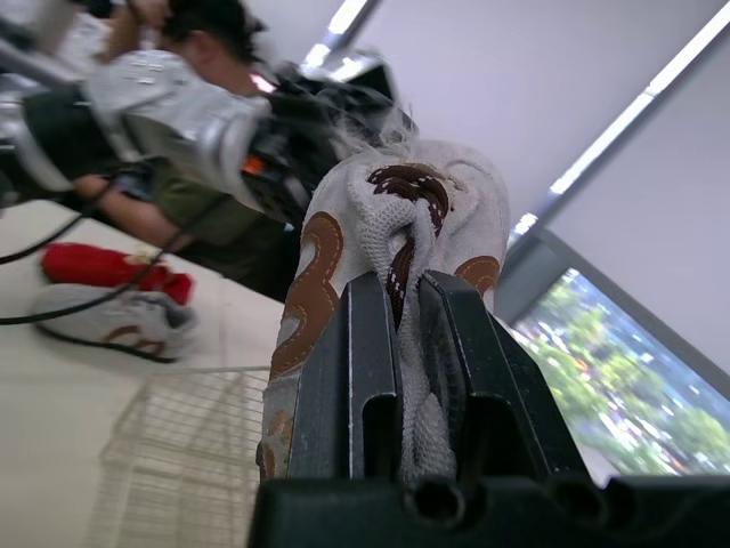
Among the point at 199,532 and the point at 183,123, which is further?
the point at 199,532

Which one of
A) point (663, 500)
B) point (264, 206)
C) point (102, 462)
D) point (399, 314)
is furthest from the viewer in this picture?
point (102, 462)

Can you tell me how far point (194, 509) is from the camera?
1.246ft

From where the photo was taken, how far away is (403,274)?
0.095 meters

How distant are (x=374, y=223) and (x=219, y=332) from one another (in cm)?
54.8

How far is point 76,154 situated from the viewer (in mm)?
283

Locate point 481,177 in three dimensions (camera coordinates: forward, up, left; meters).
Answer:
(0.135, 0.029, -0.035)

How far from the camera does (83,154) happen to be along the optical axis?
0.933 ft

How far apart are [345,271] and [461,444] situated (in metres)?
0.049

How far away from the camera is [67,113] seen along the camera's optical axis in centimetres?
27.5

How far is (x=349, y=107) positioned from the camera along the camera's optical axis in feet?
0.696

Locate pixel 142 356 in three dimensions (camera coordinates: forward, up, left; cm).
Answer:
(48.6, -9.0, 24.2)

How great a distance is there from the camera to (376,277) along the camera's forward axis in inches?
3.72

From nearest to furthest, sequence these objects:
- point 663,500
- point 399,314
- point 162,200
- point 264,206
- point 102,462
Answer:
1. point 663,500
2. point 399,314
3. point 264,206
4. point 102,462
5. point 162,200

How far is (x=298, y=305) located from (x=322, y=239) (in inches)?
0.70

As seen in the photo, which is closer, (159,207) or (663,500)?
(663,500)

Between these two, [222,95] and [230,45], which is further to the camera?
[230,45]

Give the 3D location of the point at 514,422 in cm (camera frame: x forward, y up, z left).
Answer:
(6.0, -2.0, -2.1)

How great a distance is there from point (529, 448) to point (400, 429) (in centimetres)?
1.7

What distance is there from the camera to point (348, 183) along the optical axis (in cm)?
11.3

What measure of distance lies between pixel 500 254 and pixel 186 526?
14.64 inches

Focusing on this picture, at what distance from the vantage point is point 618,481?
0.053 metres

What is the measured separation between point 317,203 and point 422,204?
35 mm
